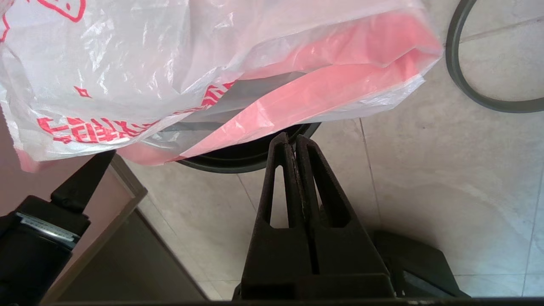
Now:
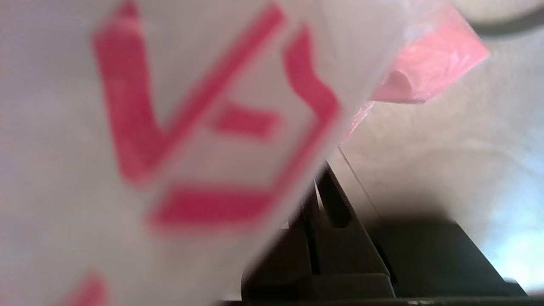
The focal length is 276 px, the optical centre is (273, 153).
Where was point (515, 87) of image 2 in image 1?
[510, 154]
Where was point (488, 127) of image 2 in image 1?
[485, 179]
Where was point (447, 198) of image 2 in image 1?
[441, 232]
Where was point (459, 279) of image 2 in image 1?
[424, 273]
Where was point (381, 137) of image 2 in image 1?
[401, 158]
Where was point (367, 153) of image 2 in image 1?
[387, 167]
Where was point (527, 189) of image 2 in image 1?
[513, 251]
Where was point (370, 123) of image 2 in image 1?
[395, 144]
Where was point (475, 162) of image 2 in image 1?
[470, 207]
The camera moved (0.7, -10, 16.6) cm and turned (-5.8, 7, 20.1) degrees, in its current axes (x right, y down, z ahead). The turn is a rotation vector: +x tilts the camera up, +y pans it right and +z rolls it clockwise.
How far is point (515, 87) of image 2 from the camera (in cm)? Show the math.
Match in image 1: (510, 154)
Lens distortion: small
With the camera's turn undone = (510, 154) rotated by (5.8, -7, -20.1) degrees = (444, 57)
Disparity in x = 444 − 515 = -71 px
Pixels from centre = 444 − 273 = 171 px
Depth = (focal length × move right − pixels from centre × move ahead) / disparity = (276 × 0.7 − 171 × 16.6) / (-71) = (193.2 − 2838.6) / (-71) = -2645.4 / (-71) = 37.3 cm
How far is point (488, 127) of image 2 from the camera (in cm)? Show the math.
Match in image 1: (485, 179)
Lens distortion: small
With the camera's turn undone = (485, 179) rotated by (5.8, -7, -20.1) degrees = (430, 87)
Disparity in x = 430 − 488 = -58 px
Pixels from centre = 430 − 273 = 157 px
Depth = (focal length × move right − pixels from centre × move ahead) / disparity = (276 × 0.7 − 157 × 16.6) / (-58) = (193.2 − 2606.2) / (-58) = -2413 / (-58) = 41.6 cm
